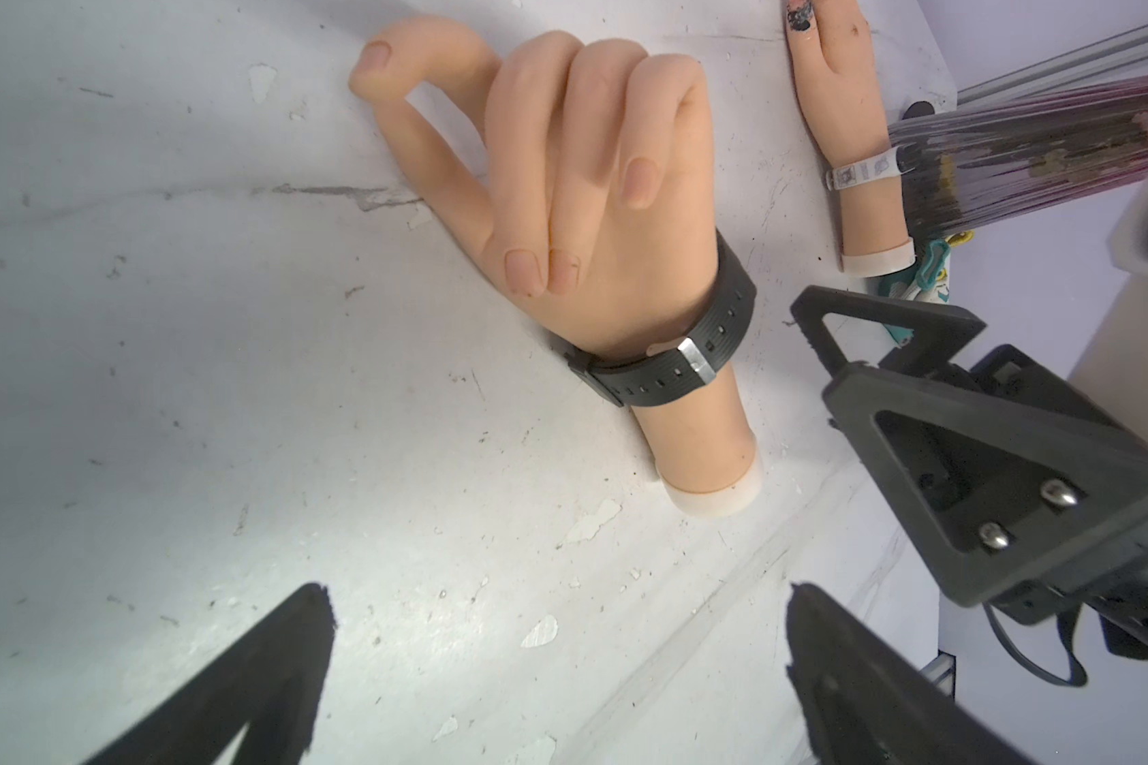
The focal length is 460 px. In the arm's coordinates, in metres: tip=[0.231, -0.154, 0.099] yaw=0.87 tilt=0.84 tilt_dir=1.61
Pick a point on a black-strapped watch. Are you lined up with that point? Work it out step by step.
Black-strapped watch: at (653, 380)
Where the gripper would land if lowered straight down: (411, 517)
Offset right in the image ≈ 0.074 m
Offset up in the image ≈ 0.044 m
Image right, in the arm's axes = (cos(yaw), sin(yaw)) = (cos(0.87), sin(0.87)) = (0.645, 0.764)
Image up, in the arm's axes = (-sin(yaw), cos(yaw)) = (-0.764, 0.645)
Move = offset right * image right + offset up * image up = 0.074 * (0.645, 0.764) + 0.044 * (-0.764, 0.645) = (0.014, 0.085) m
Goal = tip + move = (0.231, -0.154) + (0.014, 0.085) = (0.245, -0.069) m
Length of the move = sqrt(0.014^2 + 0.085^2) = 0.086 m
Lined up (within 0.02 m)? 0.086 >= 0.02, so no
